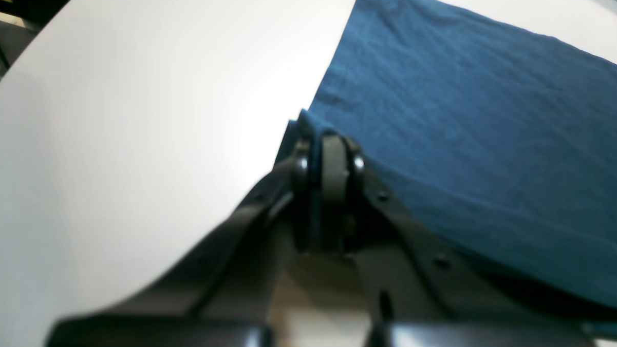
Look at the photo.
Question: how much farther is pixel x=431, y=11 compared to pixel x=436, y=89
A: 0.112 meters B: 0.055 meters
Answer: B

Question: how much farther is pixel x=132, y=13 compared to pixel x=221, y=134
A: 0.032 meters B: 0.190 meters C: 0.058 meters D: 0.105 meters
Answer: C

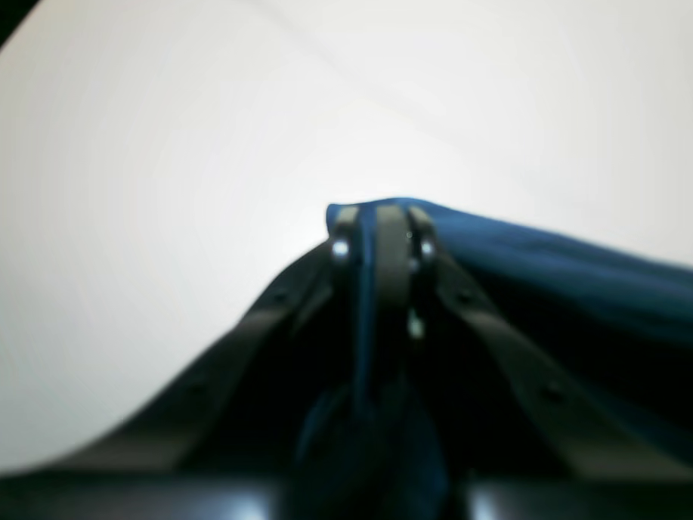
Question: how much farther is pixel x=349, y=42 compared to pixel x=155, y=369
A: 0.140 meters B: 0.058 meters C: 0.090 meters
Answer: A

